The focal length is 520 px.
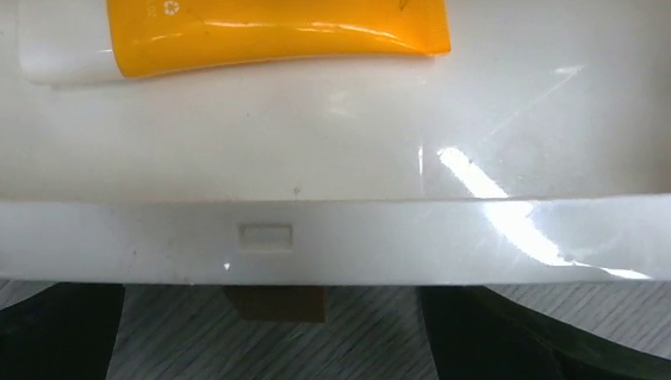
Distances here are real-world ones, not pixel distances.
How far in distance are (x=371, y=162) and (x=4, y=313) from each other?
0.340ft

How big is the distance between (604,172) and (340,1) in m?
0.091

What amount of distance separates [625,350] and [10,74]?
0.178 m

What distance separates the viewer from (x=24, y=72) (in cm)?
14.8

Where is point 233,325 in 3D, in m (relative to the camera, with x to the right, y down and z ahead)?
(-0.031, 0.042, 0.153)

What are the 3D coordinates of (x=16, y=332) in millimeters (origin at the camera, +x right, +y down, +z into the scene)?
(-56, 25, 84)

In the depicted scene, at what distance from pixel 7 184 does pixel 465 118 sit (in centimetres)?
14.3

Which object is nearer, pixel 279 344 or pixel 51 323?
pixel 51 323

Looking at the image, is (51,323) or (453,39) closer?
(51,323)

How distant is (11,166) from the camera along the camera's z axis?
6.02 inches

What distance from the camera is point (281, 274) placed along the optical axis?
0.284 ft

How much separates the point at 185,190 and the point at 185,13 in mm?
51

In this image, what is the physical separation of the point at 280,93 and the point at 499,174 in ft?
0.228

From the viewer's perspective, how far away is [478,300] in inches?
4.44

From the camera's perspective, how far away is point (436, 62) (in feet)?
0.526

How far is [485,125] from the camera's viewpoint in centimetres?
15.9

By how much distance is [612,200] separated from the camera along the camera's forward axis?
89 millimetres

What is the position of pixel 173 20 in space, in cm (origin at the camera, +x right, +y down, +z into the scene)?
(-4.6, -4.8, 14.4)

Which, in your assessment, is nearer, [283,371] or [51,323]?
[51,323]

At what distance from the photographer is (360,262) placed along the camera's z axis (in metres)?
0.088

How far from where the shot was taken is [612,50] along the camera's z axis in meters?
0.163
